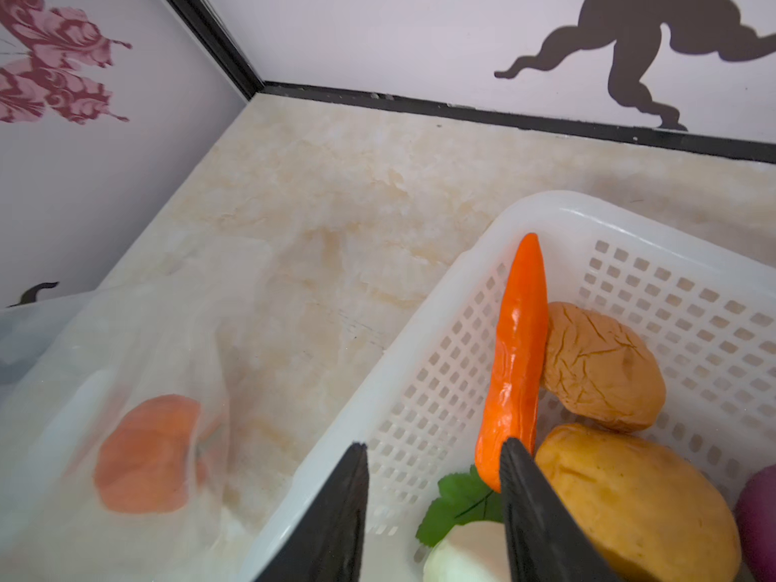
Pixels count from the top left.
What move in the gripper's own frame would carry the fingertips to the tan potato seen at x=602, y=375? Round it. 4 in to the right; 2 in down; 3 in forward
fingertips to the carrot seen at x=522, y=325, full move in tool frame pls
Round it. 2 in to the right; 1 in down; 4 in forward
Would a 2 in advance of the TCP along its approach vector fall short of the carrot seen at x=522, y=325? Yes
